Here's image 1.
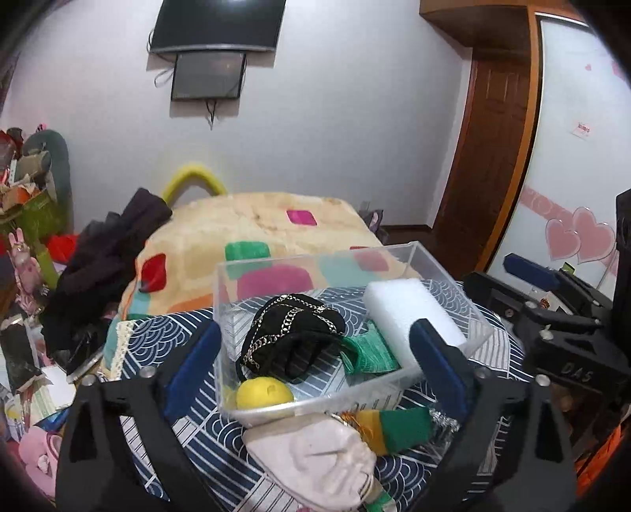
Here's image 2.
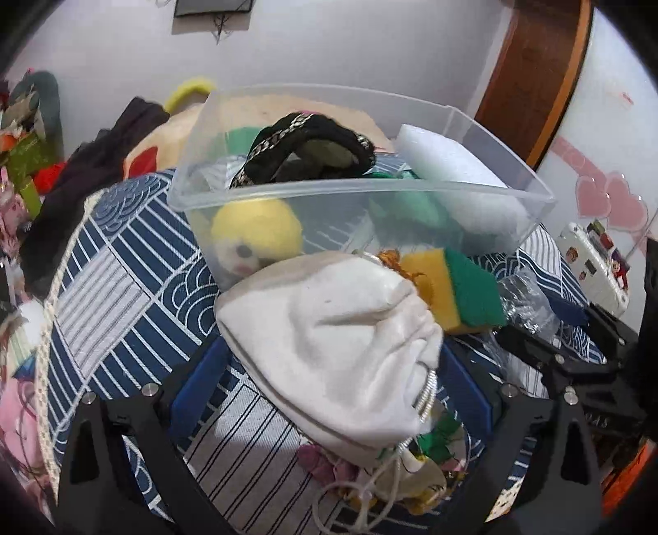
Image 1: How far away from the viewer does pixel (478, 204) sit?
Roughly 169 cm.
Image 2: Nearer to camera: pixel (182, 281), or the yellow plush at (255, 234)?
It's the yellow plush at (255, 234).
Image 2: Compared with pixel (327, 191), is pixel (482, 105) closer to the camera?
no
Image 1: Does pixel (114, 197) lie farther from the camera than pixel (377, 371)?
yes
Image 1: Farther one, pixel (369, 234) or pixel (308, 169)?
It would be pixel (308, 169).
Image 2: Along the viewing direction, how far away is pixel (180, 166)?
It's 9 cm away.
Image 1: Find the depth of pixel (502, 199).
It's roughly 146 cm from the lens.
